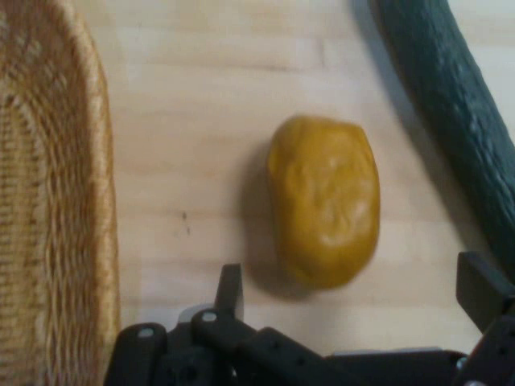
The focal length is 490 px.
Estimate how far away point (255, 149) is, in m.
0.29
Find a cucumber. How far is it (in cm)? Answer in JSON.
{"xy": [451, 104], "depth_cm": 27.9}
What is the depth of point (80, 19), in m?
0.22
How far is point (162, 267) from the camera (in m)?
0.26
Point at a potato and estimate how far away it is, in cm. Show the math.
Pixel: (325, 199)
Endpoints: (315, 116), (338, 287)
Size in the image = √((338 - 315)² + (287 - 116)²) = 173 px
Actual size ≈ 8.7 cm
Distance = focal length × actual size / size in the image = 490 × 8.7 / 173 = 24.6 cm
